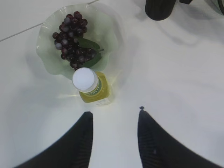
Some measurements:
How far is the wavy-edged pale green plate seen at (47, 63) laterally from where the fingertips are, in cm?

Left by 18 cm

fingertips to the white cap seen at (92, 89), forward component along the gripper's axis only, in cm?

About 16 cm

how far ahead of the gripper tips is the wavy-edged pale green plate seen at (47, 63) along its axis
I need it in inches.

About 13 in

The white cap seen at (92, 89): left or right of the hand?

Left

